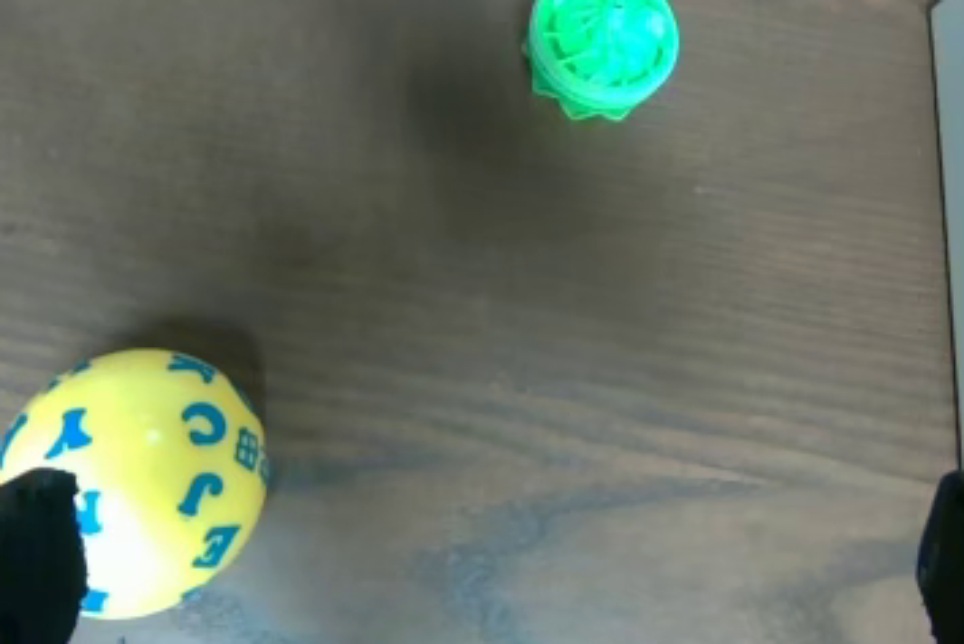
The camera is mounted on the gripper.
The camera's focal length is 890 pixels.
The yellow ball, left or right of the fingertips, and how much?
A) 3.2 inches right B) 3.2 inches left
B)
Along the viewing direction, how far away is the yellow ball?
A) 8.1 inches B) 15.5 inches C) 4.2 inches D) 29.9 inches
A)
